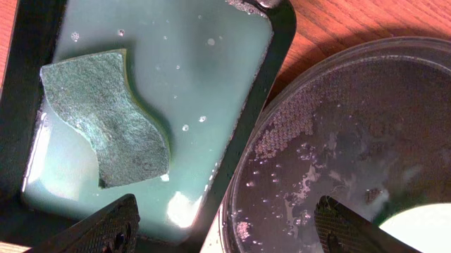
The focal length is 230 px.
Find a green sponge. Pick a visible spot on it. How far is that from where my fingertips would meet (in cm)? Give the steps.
Where the fingertips would meet: pixel (224, 207), depth: about 9.5 cm
Green sponge: pixel (106, 115), depth: about 19.0 cm
Forward = object depth - fingertip depth = 19.0 - 9.5 = 9.5 cm
Right of the fingertips: about -10.0 cm
Down from the fingertips: about -4.3 cm
Total distance = sqrt(forward^2 + right^2 + down^2) = sqrt(9.5^2 + (-10.0)^2 + (-4.3)^2) = 14.4 cm
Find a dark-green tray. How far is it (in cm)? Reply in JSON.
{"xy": [211, 83], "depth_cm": 21.6}
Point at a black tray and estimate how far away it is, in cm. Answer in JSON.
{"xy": [338, 140], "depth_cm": 24.3}
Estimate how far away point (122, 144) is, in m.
0.196
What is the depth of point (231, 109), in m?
0.224
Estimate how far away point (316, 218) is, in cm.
9.6
